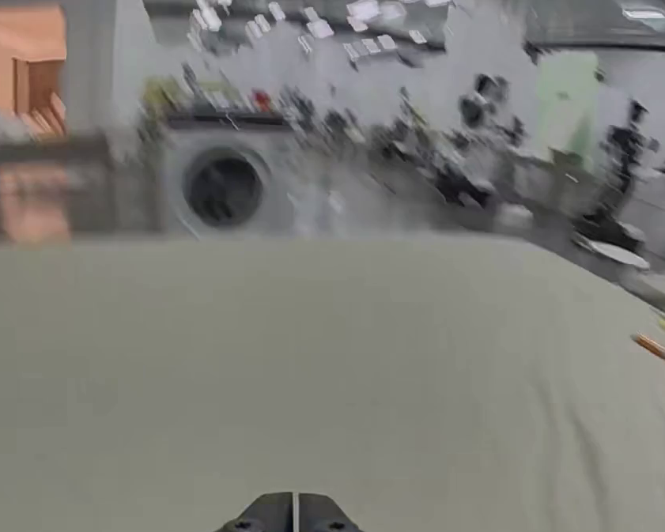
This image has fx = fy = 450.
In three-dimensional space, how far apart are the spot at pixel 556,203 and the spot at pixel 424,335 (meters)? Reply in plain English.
Looks like 5.86 m.

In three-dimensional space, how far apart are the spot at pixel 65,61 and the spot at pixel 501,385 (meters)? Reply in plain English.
Looks like 7.11 m.

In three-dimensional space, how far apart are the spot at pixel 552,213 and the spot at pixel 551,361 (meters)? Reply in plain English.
Looks like 5.77 m.

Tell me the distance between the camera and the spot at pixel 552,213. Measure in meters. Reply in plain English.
5.64 m from the camera.

